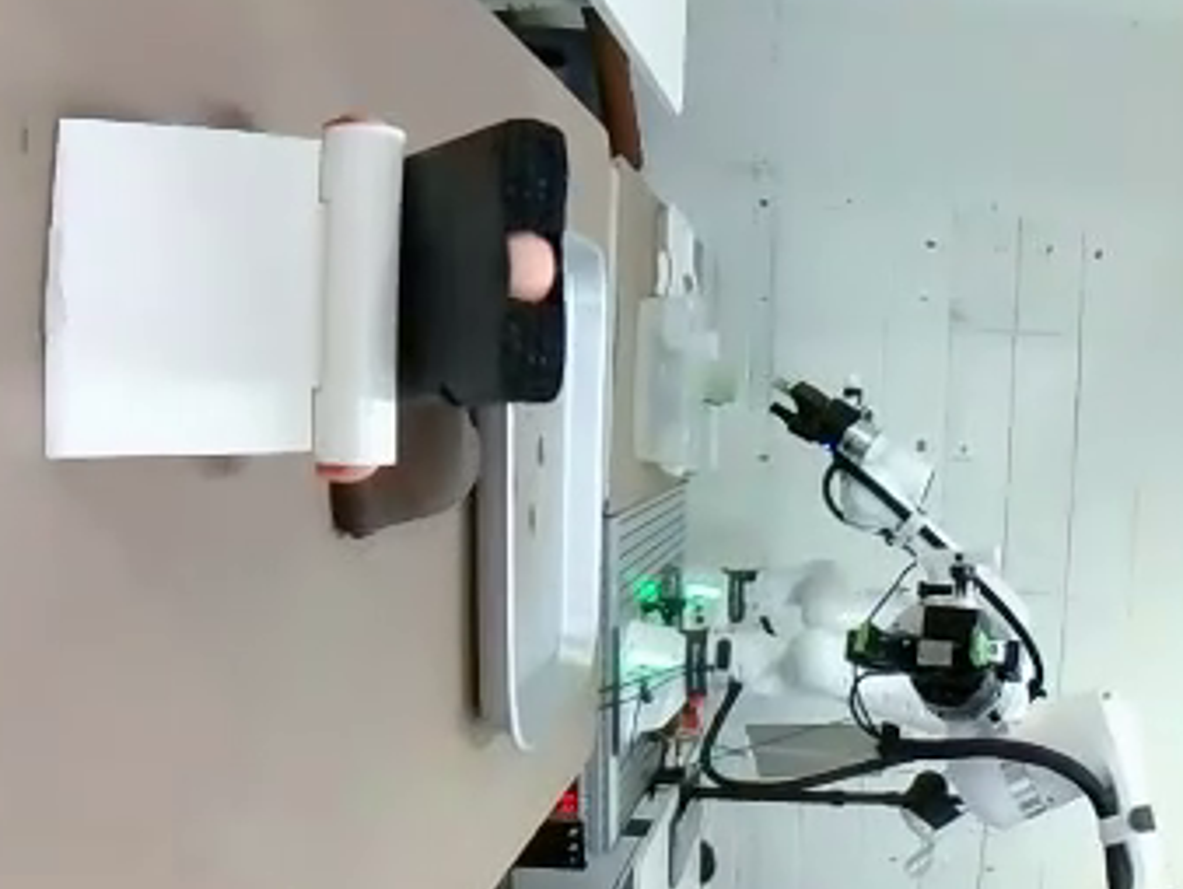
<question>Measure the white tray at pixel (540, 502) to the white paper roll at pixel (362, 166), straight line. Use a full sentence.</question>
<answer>The white paper roll at pixel (362, 166) lies at a distance from the white tray at pixel (540, 502) of about 595 millimeters.</answer>
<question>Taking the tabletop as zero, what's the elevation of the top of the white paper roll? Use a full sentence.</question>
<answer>Measured up from the tabletop, the highest point of the white paper roll is at 88 millimeters.</answer>
